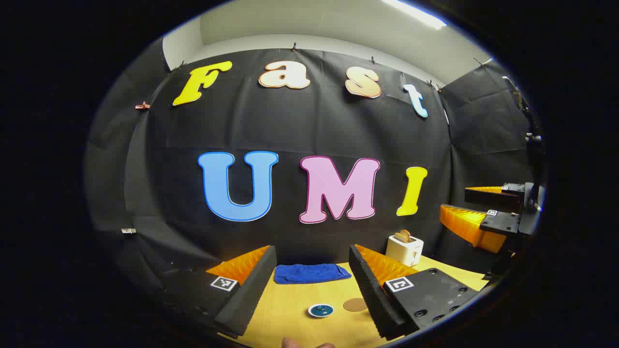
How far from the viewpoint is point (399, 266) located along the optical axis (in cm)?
8.1

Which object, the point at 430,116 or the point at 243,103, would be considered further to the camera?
the point at 430,116

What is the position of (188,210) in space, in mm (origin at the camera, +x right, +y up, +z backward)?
(-556, -168, -522)

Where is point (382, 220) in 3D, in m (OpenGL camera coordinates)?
(0.353, -0.251, -0.720)

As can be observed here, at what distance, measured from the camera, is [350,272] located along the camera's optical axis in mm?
666

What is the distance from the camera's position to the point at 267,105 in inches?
23.93

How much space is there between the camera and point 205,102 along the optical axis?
54.4cm

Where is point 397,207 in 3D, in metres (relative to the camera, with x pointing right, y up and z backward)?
(0.436, -0.178, -0.718)

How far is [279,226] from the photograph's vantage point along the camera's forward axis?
2.093ft

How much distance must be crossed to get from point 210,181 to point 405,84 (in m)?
1.220

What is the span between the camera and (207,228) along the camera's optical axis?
559 mm

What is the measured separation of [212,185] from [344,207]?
57.2 cm

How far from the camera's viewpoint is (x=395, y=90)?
67.8 cm

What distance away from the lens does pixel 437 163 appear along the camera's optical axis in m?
0.717

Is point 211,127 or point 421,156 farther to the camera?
point 421,156

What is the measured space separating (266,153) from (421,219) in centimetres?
93.7

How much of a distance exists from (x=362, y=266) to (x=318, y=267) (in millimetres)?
781

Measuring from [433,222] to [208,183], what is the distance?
1.255 meters

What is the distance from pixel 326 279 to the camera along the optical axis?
0.594 meters

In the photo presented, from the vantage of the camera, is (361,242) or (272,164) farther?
(361,242)

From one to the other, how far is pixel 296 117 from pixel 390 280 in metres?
0.683
